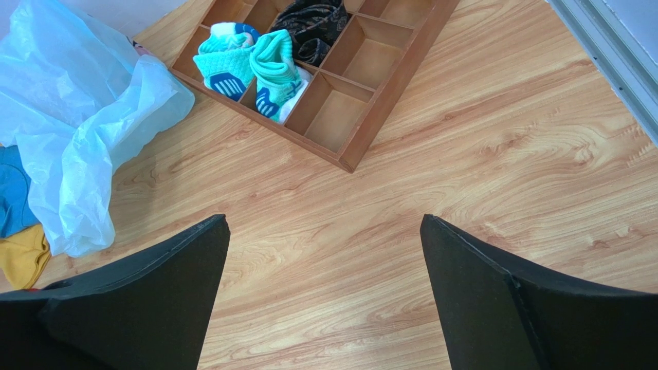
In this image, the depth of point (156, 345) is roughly 3.5 inches.
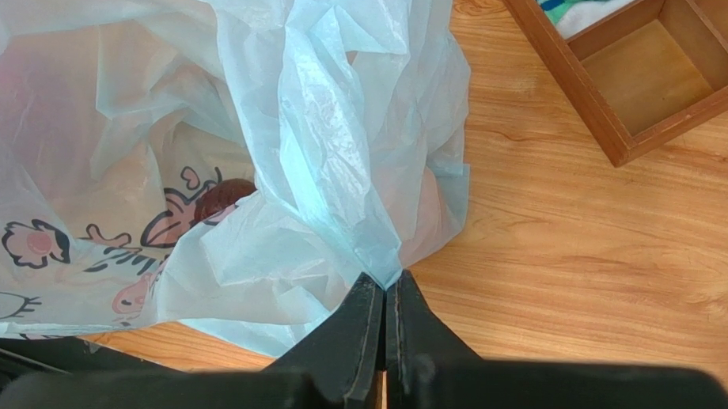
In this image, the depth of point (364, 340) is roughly 3.6 inches.
